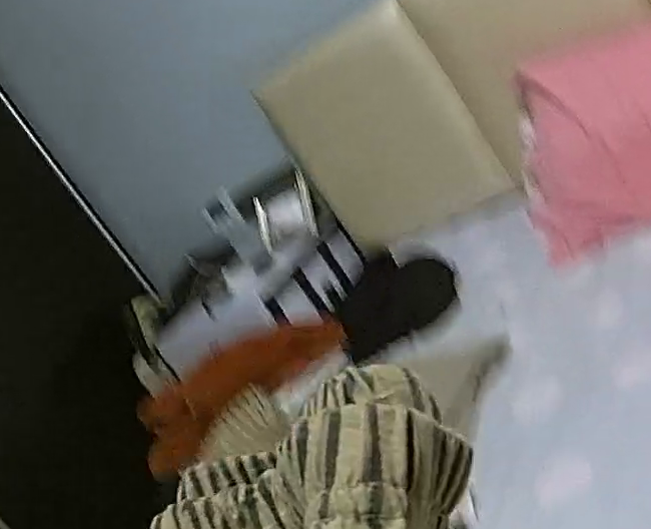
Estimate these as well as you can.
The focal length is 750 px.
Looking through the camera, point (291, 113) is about one hundred seventy-eight centimetres away.
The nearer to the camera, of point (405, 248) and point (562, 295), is point (562, 295).
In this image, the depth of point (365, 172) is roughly one hundred seventy-eight centimetres.
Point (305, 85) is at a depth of one hundred seventy-three centimetres.
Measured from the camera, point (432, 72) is one hundred fifty-seven centimetres away.
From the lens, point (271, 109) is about one hundred eighty centimetres away.
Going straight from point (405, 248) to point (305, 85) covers forty-six centimetres.
